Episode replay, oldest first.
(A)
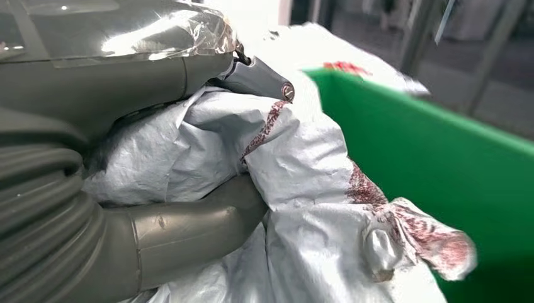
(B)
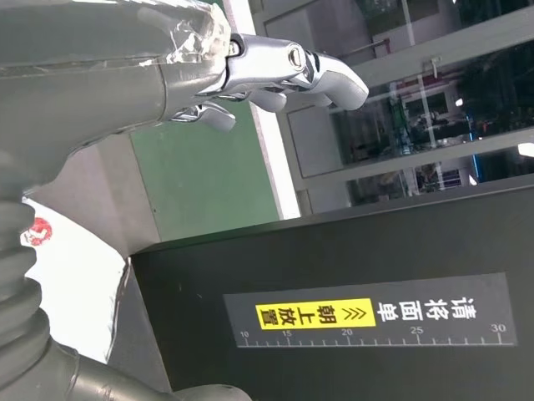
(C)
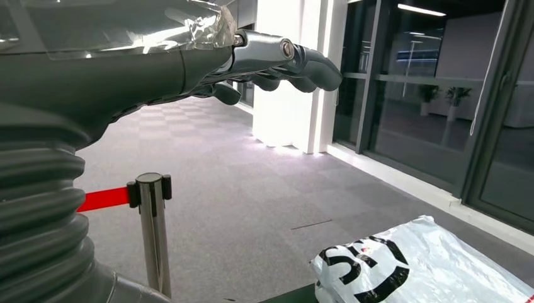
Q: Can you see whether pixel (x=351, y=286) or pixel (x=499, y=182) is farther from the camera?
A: pixel (x=499, y=182)
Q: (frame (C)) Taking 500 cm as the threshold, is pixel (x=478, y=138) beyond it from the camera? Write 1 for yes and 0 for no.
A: 0
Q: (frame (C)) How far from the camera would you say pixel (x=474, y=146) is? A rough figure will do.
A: around 226 cm
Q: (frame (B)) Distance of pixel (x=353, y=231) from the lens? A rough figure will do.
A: around 25 cm
